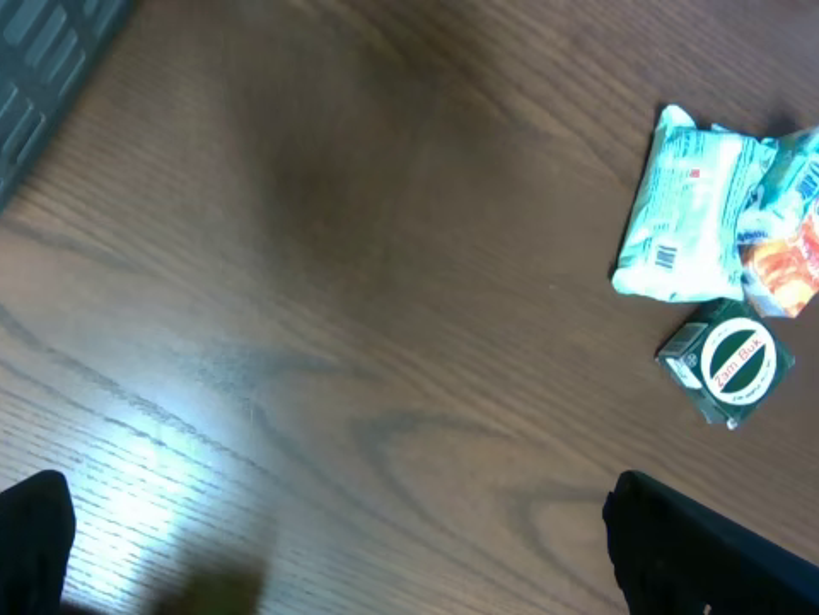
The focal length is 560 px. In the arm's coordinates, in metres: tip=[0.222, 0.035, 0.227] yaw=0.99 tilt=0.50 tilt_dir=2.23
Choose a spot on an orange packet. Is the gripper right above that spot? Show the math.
Orange packet: pixel (792, 265)
Spot straight below the gripper: (263, 369)
Offset right in the image ≈ 0.333 m
Offset up in the image ≈ 0.067 m
Image right, in the arm's axes = (cos(yaw), sin(yaw)) = (cos(0.99), sin(0.99)) = (0.549, 0.836)
Image up, in the arm's axes = (-sin(yaw), cos(yaw)) = (-0.836, 0.549)
Move = offset right × image right + offset up × image up = 0.333 × (0.549, 0.836) + 0.067 × (-0.836, 0.549) = (0.127, 0.315) m
Goal = tip + move = (0.222, 0.035) + (0.127, 0.315) = (0.349, 0.350) m
Distance to move = √(0.127² + 0.315²) = 0.340 m
Lined up (within 0.02 m)? 0.340 ≥ 0.02, so no
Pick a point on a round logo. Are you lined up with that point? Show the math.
Round logo: pixel (737, 366)
Spot straight below the gripper: (263, 369)
Offset right in the image ≈ 0.301 m
Offset up in the image ≈ 0.002 m
Image right, in the arm's axes = (cos(yaw), sin(yaw)) = (cos(0.99), sin(0.99)) = (0.549, 0.836)
Image up, in the arm's axes = (-sin(yaw), cos(yaw)) = (-0.836, 0.549)
Move = offset right × image right + offset up × image up = 0.301 × (0.549, 0.836) + 0.002 × (-0.836, 0.549) = (0.164, 0.253) m
Goal = tip + move = (0.222, 0.035) + (0.164, 0.253) = (0.386, 0.288) m
Distance to move = √(0.164² + 0.253²) = 0.302 m
Lined up (within 0.02 m)? 0.302 ≥ 0.02, so no
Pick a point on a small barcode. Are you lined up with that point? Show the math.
Small barcode: pixel (811, 187)
Spot straight below the gripper: (263, 369)
Offset right in the image ≈ 0.323 m
Offset up in the image ≈ 0.113 m
Image right, in the arm's axes = (cos(yaw), sin(yaw)) = (cos(0.99), sin(0.99)) = (0.549, 0.836)
Image up, in the arm's axes = (-sin(yaw), cos(yaw)) = (-0.836, 0.549)
Move = offset right × image right + offset up × image up = 0.323 × (0.549, 0.836) + 0.113 × (-0.836, 0.549) = (0.083, 0.332) m
Goal = tip + move = (0.222, 0.035) + (0.083, 0.332) = (0.305, 0.367) m
Distance to move = √(0.083² + 0.332²) = 0.342 m
Lined up (within 0.02 m)? 0.342 ≥ 0.02, so no
